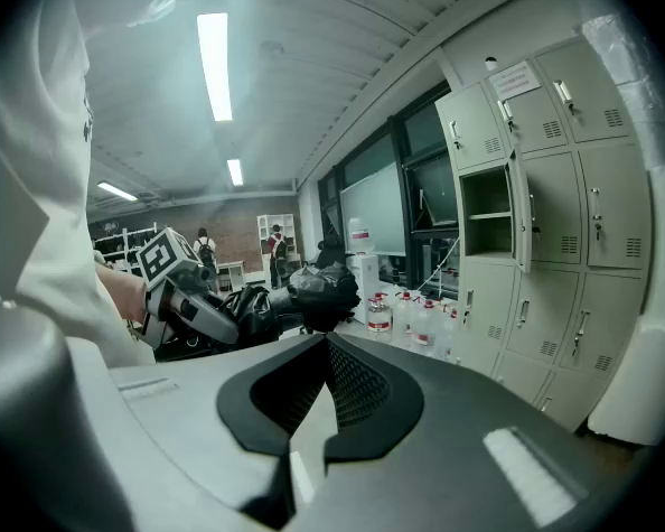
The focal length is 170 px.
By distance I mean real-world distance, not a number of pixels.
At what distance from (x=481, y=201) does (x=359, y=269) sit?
1345mm

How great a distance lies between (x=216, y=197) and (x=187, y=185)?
2.566ft

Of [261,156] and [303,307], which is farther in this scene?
[261,156]

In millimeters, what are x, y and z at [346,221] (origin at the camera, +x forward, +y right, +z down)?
(3230, 277, -877)

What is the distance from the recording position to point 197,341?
0.194 metres

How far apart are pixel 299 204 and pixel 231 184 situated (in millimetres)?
1894

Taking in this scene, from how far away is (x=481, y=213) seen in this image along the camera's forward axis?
2.619 ft

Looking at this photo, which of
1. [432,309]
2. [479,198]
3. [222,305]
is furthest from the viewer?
[432,309]

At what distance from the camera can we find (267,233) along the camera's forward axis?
166.06 inches

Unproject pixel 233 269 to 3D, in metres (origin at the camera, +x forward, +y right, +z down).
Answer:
(3.867, -2.472, 0.109)

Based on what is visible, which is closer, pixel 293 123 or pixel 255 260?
pixel 293 123

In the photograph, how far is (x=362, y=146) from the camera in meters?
2.366

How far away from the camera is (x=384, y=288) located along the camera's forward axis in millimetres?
2178

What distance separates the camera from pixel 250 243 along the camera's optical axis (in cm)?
408.4

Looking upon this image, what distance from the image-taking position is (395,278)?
217.0 cm

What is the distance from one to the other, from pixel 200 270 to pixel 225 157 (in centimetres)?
352.7

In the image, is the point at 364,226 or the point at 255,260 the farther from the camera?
the point at 255,260

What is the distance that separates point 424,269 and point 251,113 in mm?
3055

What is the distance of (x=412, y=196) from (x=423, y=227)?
0.391m

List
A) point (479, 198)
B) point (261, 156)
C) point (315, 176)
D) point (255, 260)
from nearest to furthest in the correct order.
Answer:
point (479, 198)
point (261, 156)
point (315, 176)
point (255, 260)

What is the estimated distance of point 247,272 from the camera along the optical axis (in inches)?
161.05

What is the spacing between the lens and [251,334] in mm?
195

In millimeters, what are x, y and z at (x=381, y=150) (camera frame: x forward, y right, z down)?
(2078, 712, -1649)
